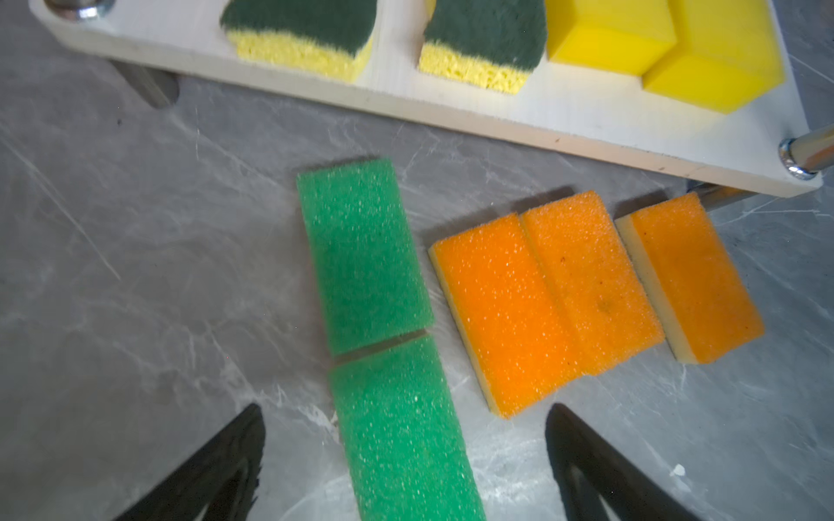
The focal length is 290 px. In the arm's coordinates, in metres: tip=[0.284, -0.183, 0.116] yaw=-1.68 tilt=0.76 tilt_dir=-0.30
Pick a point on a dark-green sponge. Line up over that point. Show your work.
Dark-green sponge: at (392, 397)
Going straight down, the gripper lands at: (378, 387)
Gap right in the picture ≈ 0.009 m
Gap up in the picture ≈ -0.005 m
Picture right, in the arm's axes = (cos(yaw), sin(yaw)) = (cos(-1.68), sin(-1.68)) = (-0.109, -0.994)
Picture up, in the arm's axes = (-sin(yaw), cos(yaw)) = (0.994, -0.109)
Move = gap right × picture right + gap up × picture up = 0.009 × (-0.109, -0.994) + (-0.005) × (0.994, -0.109) = (-0.006, -0.008) m
Target = tip + move = (0.284, -0.183) + (-0.006, -0.008) = (0.278, -0.191) m
Length of the move = √((-0.006)² + (-0.008)²) = 0.010 m
Lined up before the move (within 0.02 m)? 0.010 < 0.02, so yes
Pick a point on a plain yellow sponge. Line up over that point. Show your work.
Plain yellow sponge: at (609, 35)
Going straight down, the gripper lands at: (378, 387)
Gap right in the picture ≈ 0.127 m
Gap up in the picture ≈ 0.189 m
Picture right, in the arm's axes = (cos(yaw), sin(yaw)) = (cos(-1.68), sin(-1.68)) = (-0.109, -0.994)
Picture up, in the arm's axes = (-sin(yaw), cos(yaw)) = (0.994, -0.109)
Move = gap right × picture right + gap up × picture up = 0.127 × (-0.109, -0.994) + 0.189 × (0.994, -0.109) = (0.174, -0.147) m
Target = tip + move = (0.284, -0.183) + (0.174, -0.147) = (0.458, -0.330) m
Length of the move = √(0.174² + (-0.147)²) = 0.228 m
Lined up before the move (within 0.02 m)? 0.228 ≥ 0.02, so no
